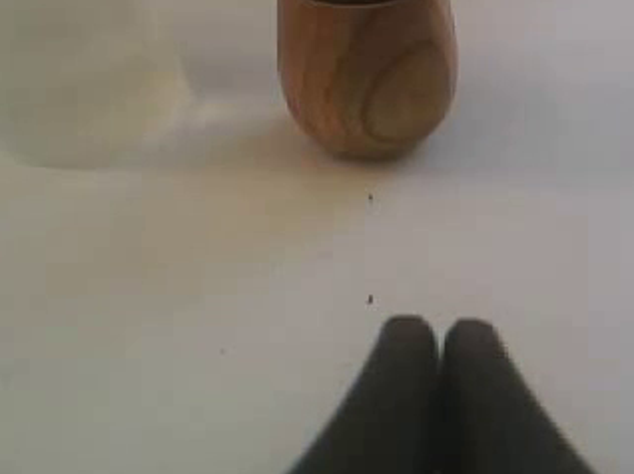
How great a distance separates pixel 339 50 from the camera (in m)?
0.411

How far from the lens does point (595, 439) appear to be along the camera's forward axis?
1.083 feet

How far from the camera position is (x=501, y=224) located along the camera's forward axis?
0.417 meters

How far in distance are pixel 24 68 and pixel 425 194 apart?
18.2cm

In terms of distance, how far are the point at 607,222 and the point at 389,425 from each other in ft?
1.119

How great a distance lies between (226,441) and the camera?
0.347m

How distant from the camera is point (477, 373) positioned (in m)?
0.100

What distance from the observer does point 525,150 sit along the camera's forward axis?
456 mm

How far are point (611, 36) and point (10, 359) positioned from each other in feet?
1.138

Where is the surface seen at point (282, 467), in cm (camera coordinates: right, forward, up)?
(-1.1, 33.6, -7.5)

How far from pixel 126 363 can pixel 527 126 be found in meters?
0.219

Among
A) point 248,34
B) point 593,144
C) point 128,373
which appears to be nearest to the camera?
point 128,373

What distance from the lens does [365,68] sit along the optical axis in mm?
415

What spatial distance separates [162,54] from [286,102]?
0.222 ft

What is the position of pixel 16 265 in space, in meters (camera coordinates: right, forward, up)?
(-0.122, 0.426, -0.011)

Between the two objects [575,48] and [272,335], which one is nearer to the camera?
[272,335]

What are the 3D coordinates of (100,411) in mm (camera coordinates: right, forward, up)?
(-75, 363, -60)

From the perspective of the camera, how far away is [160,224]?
0.438m

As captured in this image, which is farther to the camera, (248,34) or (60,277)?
(248,34)

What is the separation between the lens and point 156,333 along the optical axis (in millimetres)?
388

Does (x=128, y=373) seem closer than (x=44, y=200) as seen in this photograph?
Yes

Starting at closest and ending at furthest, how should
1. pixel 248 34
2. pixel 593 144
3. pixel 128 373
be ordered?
pixel 128 373
pixel 593 144
pixel 248 34

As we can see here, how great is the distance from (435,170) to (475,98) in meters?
0.064
